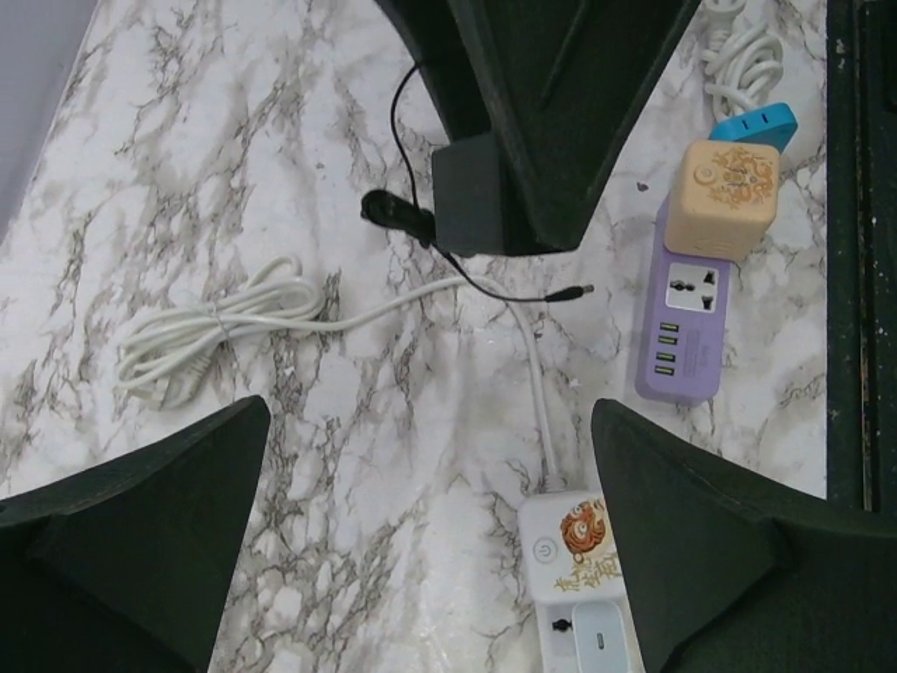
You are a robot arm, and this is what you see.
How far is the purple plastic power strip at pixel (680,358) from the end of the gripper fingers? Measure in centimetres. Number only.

27.8

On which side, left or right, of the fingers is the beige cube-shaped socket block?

right

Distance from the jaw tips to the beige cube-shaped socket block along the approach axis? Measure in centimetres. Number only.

20.3

